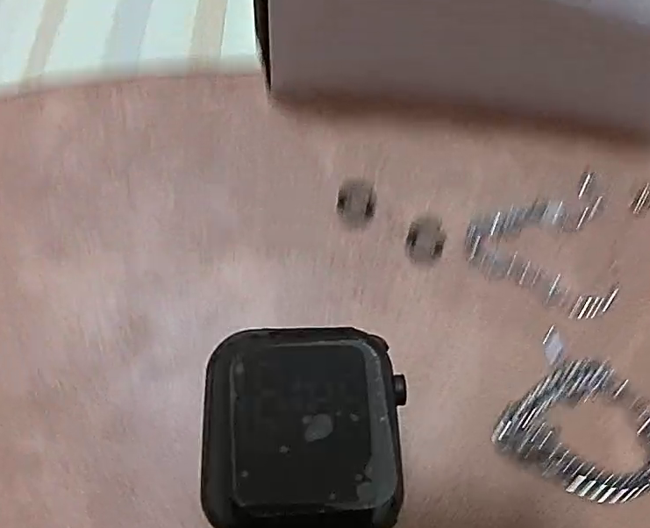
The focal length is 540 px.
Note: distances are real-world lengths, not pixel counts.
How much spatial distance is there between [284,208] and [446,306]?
0.07m

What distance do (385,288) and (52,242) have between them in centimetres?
12.0

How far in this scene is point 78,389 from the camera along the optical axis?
0.16 m

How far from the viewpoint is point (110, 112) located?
0.658ft

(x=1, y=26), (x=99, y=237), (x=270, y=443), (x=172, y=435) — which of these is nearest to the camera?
(x=270, y=443)

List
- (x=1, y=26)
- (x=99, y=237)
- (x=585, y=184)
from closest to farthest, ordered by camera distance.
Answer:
(x=99, y=237) < (x=585, y=184) < (x=1, y=26)

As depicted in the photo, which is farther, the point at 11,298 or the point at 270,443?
the point at 11,298

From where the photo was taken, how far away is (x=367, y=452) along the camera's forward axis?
0.253 ft

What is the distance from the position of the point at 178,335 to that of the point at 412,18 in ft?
0.41

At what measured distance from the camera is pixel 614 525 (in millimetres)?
153

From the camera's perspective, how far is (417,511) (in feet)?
0.50

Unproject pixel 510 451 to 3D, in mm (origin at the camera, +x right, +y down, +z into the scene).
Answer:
(62, 59, 161)

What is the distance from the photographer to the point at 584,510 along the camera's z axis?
15.5 cm

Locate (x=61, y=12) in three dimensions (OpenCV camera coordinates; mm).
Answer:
(-126, -131, 224)

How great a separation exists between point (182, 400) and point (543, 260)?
0.445ft

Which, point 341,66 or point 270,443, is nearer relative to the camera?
point 270,443

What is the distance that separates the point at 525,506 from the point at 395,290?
0.08 metres

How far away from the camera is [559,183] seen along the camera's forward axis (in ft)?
0.66

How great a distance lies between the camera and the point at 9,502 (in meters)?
0.14

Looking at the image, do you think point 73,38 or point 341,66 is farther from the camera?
point 73,38

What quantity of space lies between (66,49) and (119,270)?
0.12 meters

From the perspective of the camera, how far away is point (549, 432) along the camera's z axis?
16.4cm

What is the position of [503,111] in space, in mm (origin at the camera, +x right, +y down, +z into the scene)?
(69, -61, 197)
